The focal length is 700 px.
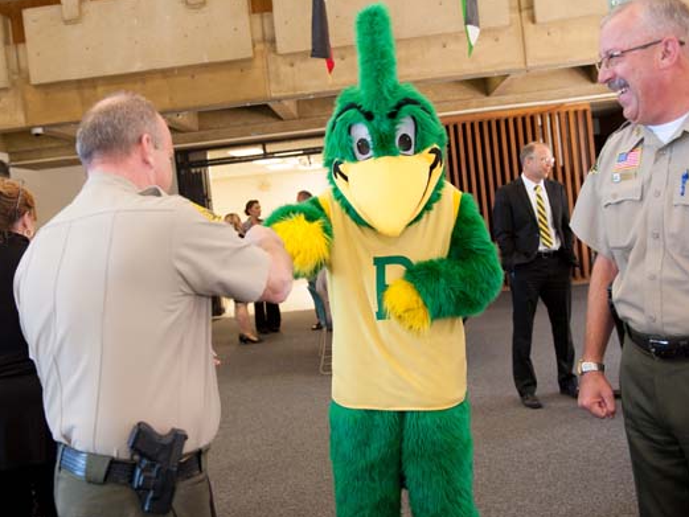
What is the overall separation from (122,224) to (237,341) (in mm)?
7109

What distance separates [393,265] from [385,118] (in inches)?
17.9

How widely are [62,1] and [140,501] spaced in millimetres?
5766

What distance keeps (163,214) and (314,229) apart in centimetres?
72

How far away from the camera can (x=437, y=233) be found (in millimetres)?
2166

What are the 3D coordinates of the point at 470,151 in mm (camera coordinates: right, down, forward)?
(1962, -1681, 10999)

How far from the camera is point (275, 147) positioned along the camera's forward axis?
13477 mm

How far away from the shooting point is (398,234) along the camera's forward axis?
2.09m

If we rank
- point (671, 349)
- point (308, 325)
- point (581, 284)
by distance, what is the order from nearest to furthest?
point (671, 349), point (308, 325), point (581, 284)

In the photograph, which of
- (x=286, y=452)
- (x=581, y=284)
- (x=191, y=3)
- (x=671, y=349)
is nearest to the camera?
(x=671, y=349)

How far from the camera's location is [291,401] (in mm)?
5451

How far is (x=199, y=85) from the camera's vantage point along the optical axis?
6241mm

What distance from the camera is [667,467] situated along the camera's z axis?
1.80 meters

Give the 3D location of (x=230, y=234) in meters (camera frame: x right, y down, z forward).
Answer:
(-0.24, -0.05, 1.48)

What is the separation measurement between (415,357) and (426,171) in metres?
0.56

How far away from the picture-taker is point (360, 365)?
6.92 ft

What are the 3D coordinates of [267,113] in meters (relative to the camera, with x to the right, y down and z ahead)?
(-1.04, -1.97, 9.40)

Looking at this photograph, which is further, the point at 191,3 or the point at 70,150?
the point at 70,150

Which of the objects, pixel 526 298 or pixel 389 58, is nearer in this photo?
pixel 389 58

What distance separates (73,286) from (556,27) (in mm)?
5558

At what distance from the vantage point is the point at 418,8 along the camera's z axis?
5.88 m

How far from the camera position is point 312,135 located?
11.0 metres

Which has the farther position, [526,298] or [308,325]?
[308,325]
